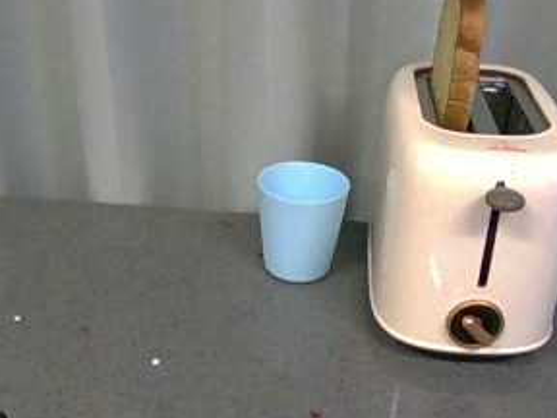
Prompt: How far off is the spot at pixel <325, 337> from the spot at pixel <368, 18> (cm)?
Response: 30.0

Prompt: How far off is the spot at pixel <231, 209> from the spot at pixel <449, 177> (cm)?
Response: 32.7

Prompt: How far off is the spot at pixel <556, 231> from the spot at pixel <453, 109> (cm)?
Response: 11.4

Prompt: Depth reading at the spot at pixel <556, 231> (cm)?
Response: 51.5

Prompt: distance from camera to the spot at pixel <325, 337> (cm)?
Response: 59.2

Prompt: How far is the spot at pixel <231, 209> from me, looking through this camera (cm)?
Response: 78.8

